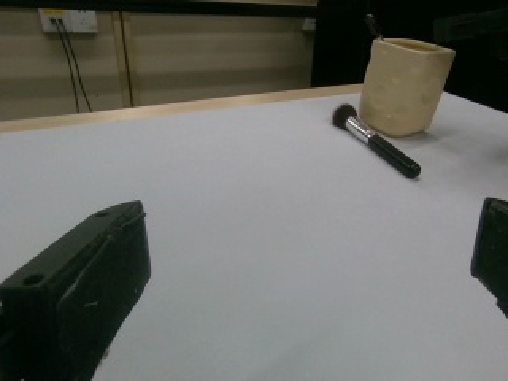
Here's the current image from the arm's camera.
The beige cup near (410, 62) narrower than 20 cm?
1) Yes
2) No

1

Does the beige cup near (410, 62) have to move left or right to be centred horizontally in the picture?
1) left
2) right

1

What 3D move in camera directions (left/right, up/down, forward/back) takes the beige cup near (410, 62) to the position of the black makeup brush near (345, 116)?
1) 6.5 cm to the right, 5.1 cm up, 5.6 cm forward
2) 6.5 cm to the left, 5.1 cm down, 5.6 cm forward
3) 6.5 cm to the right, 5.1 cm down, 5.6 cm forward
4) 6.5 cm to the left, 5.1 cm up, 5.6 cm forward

2

